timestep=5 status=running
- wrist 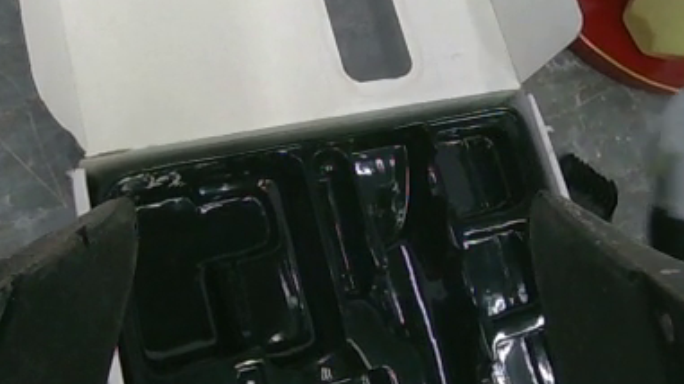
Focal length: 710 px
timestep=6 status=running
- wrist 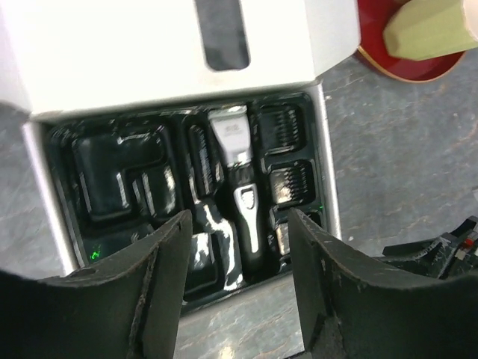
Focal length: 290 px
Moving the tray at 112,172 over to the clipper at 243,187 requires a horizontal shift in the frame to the right.
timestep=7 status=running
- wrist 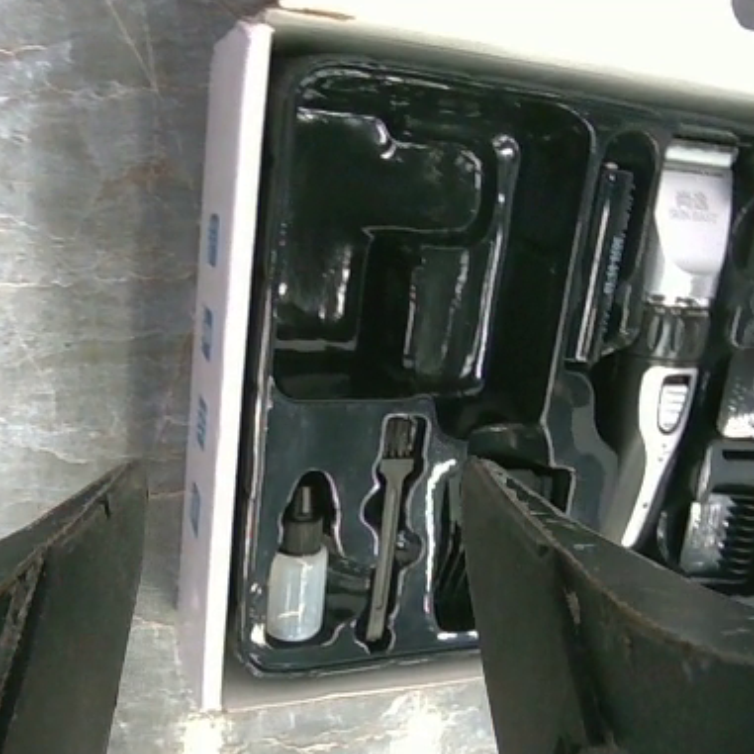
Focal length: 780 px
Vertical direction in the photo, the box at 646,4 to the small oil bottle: down.
